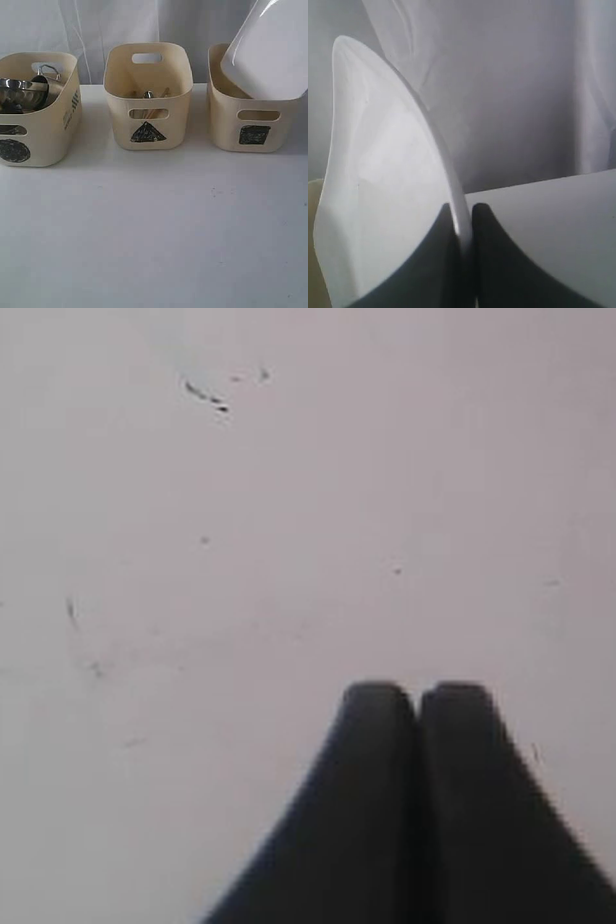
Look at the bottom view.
1. How far away does pixel <22, 548> sit from the point where this was shot?
Roughly 0.245 metres from the viewpoint.
2. Estimate how far pixel <551, 319> lies from pixel <514, 548> in the physical scene.
Roughly 0.063 metres.
3. Camera distance of pixel <312, 710>?
Depth: 0.227 metres.
4. how far is it pixel <312, 710> to pixel <300, 390>
Straight line: 0.074 metres.
5. the depth at pixel <242, 598>?
Looks like 0.239 metres.
6. I want to know how far pixel <551, 319> is from the camera.
Estimated at 0.277 metres.
7. Check whether the distance from the camera to pixel <3, 401> exceeds 0.6 metres. Write 1 for yes and 0 for no.
0
8. what is distance of pixel <300, 390> to the camera
About 0.266 metres.
